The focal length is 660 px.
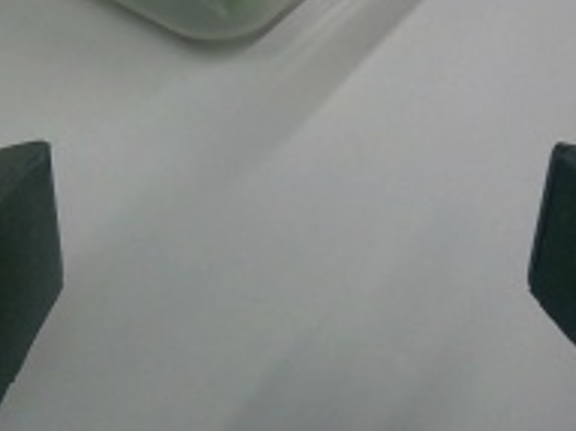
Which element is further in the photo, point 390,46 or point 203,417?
point 390,46

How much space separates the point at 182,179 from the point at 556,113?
0.107 m

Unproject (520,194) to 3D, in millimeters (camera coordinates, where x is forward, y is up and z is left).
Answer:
(172, 6, -60)

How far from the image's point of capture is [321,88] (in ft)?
0.642

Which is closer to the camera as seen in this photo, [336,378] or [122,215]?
[336,378]

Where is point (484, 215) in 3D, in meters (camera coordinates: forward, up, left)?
(0.168, 0.000, -0.049)

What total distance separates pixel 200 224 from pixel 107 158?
36 mm

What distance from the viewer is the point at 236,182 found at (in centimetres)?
17.5

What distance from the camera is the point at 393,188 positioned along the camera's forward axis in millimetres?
174

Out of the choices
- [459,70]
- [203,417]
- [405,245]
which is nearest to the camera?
[203,417]

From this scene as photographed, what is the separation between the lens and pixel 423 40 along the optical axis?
208 mm

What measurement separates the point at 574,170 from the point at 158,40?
0.151 m

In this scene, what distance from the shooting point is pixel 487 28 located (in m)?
0.211

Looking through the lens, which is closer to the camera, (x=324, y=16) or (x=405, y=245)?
(x=405, y=245)

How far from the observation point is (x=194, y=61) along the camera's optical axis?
0.204 metres

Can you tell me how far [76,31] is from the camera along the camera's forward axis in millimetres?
213

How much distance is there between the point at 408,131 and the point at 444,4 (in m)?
0.060

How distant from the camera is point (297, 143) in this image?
18.3 centimetres

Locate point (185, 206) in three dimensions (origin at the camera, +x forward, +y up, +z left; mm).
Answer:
(170, 2, 27)

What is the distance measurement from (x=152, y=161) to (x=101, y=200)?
0.060 feet

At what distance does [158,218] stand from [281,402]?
0.058 m

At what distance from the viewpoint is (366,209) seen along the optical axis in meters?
0.169

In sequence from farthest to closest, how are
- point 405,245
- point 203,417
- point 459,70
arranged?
point 459,70, point 405,245, point 203,417
